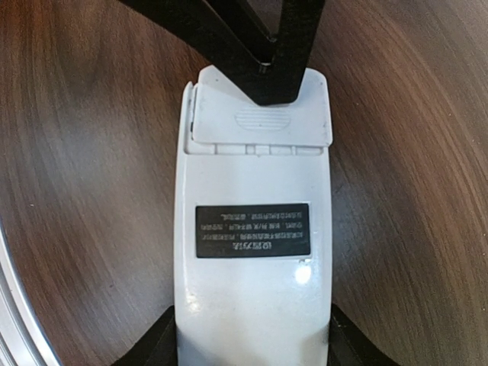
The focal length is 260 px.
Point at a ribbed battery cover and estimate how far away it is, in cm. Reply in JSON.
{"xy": [259, 119], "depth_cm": 8.7}
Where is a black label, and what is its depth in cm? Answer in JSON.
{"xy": [253, 229], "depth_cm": 8.1}
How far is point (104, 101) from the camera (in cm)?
10.5
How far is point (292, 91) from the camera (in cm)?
7.9
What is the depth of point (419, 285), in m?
0.099
